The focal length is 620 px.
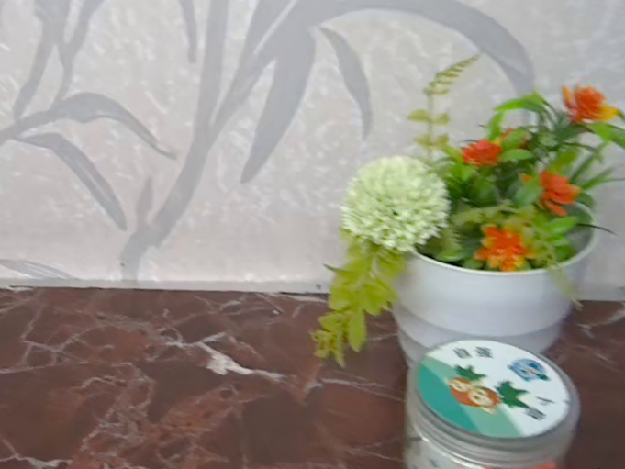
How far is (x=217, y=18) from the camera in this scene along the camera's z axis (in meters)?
0.54

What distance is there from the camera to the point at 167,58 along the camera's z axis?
0.55m

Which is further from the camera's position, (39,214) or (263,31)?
(39,214)

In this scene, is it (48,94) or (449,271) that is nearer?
(449,271)

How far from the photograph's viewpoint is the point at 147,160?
23.50 inches

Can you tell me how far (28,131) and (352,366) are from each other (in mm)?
378

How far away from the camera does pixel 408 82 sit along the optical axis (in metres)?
0.56

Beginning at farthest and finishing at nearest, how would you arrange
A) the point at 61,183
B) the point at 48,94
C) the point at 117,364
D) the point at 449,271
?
the point at 61,183 > the point at 48,94 > the point at 117,364 > the point at 449,271

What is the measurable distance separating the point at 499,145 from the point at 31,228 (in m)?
0.47

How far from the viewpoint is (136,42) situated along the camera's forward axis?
0.55 metres

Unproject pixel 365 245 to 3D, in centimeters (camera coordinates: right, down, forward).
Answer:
(3.0, 0.8, 42.5)

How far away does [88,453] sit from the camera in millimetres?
430

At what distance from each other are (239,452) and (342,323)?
123mm

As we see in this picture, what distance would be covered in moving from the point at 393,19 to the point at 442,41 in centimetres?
4.3

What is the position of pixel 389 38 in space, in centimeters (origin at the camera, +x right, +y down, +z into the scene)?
(5.5, -14.8, 54.6)

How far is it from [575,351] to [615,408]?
0.187 feet

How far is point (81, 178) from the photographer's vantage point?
60.8 centimetres

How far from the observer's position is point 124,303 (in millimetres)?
588

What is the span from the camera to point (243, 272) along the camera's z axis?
0.65 m

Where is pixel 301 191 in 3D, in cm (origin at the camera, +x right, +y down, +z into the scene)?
(-1.7, -3.7, 60.7)

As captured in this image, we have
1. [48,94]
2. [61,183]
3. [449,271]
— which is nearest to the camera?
[449,271]

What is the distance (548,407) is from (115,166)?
426 millimetres
